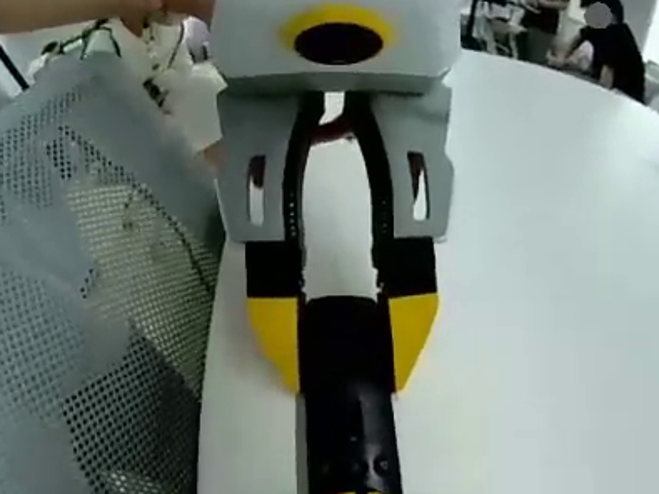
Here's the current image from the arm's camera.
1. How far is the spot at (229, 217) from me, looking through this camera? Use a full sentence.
The camera sees the spot at (229, 217) at a depth of 13.7 centimeters.
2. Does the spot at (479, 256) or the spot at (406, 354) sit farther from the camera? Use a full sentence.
Of the spot at (479, 256) and the spot at (406, 354), the camera is farther from the spot at (479, 256).
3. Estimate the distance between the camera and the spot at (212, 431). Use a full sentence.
The distance from the camera to the spot at (212, 431) is 14.2 centimeters.
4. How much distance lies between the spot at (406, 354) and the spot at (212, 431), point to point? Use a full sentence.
The 3D distance between the spot at (406, 354) and the spot at (212, 431) comes to 9.7 centimeters.
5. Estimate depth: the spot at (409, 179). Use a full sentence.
Seen from the camera, the spot at (409, 179) lies at a depth of 13.5 centimeters.
